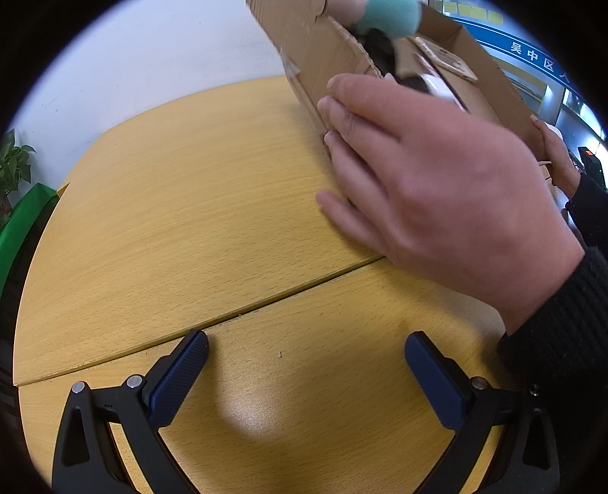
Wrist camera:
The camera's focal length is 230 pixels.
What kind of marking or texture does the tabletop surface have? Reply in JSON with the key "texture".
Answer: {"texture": "wood grain"}
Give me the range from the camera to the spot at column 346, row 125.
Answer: Approximately 109 millimeters.
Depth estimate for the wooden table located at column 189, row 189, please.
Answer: Approximately 194 millimeters.
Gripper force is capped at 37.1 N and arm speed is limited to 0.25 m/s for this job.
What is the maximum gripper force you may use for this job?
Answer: The gripper force is capped at 37.1 N.
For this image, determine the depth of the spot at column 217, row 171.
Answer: Approximately 211 millimeters.
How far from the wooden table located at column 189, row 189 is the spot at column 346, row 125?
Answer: Approximately 157 millimeters.
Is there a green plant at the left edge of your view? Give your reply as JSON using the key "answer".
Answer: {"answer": "yes"}
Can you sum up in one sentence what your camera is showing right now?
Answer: A person's hands are holding an open cardboard box with several items in it above a light wooden table, with my two gripper fingers visible at the bottom.
